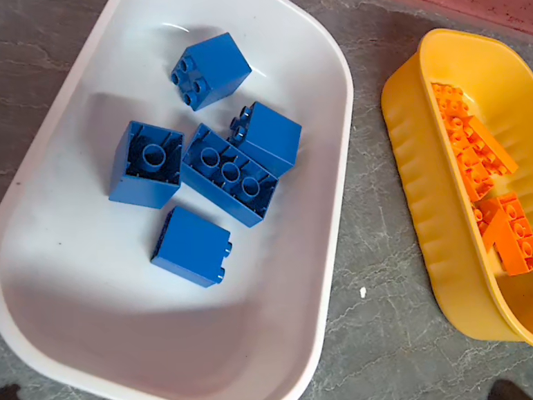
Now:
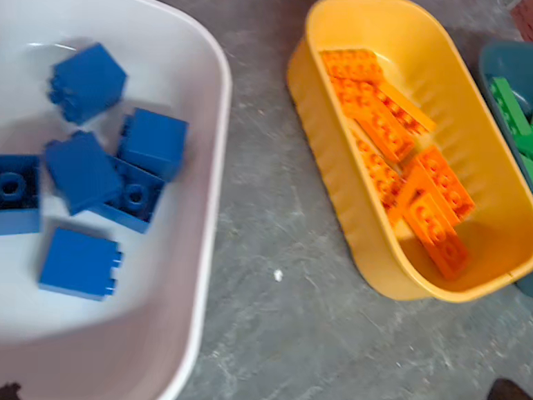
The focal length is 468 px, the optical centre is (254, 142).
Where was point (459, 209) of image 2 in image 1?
[529, 259]
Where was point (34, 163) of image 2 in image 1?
[178, 140]
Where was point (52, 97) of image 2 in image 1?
[176, 77]
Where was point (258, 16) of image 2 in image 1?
[356, 35]
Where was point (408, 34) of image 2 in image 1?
[499, 77]
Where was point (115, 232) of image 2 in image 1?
[224, 220]
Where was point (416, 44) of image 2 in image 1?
[506, 89]
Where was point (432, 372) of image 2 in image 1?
out of view
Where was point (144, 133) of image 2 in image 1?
[262, 129]
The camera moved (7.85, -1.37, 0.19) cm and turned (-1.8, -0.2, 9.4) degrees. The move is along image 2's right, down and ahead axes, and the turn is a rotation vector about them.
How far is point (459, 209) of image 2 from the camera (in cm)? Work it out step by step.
Match in image 1: (529, 259)
Lens distortion: small, but non-square pixels can throw off triangulation
Depth by eye ≈ 42.2 cm
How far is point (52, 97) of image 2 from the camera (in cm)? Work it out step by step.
Match in image 1: (176, 77)
Lens distortion: small
With the camera's turn undone = (176, 77) rotated by (1.8, 0.2, -9.4) degrees = (167, 76)
Parallax in x = 167 - 52 = 115 px
Pixels from centre = 167 - 254 = -87 px
Depth = (focal length * move right - pixels from centre * move ahead) / parallax = (468 * 7.85 - (-87) * 0.19) / 115 = (3673.8 - (-16.53)) / 115 = 3690.33 / 115 = 32.1 cm
